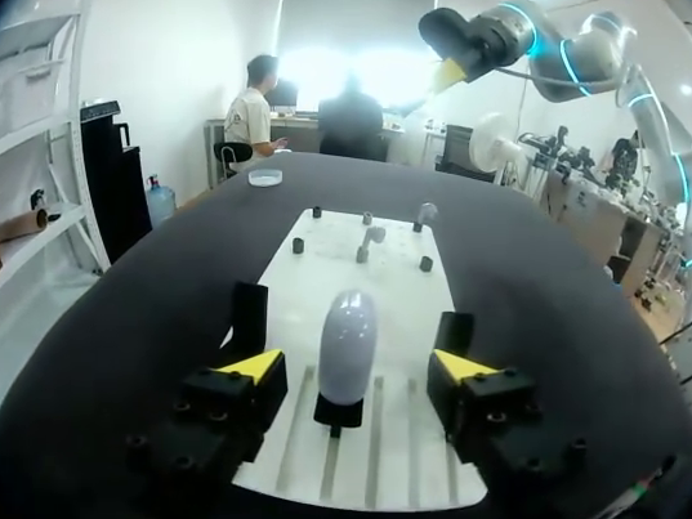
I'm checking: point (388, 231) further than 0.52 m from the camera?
Nope

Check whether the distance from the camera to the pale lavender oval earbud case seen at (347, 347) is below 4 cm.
Nope

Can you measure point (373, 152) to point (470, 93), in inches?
Point (470, 93) lies at a distance from point (373, 152) of about 57.2 in.

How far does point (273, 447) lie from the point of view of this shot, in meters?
Point (273, 447) sits 0.104 m from the camera.

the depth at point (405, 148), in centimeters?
The distance between the lens and point (405, 148) is 247.0 cm.

